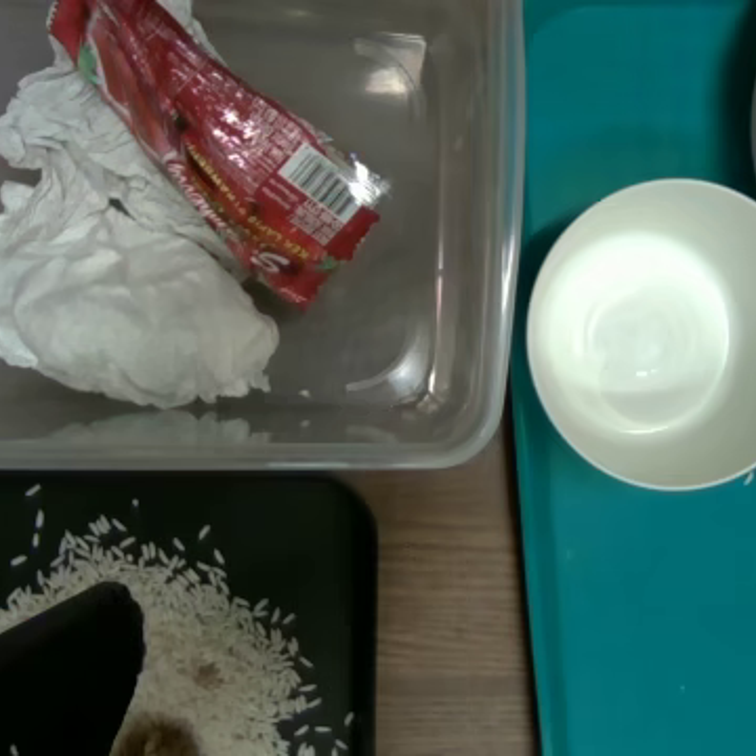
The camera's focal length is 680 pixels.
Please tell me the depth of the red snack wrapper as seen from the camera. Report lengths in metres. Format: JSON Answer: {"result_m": 0.262}
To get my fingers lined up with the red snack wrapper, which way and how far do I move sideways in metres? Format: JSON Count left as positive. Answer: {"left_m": 0.070}
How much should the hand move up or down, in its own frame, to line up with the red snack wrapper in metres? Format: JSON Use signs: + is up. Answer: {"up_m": 0.021}
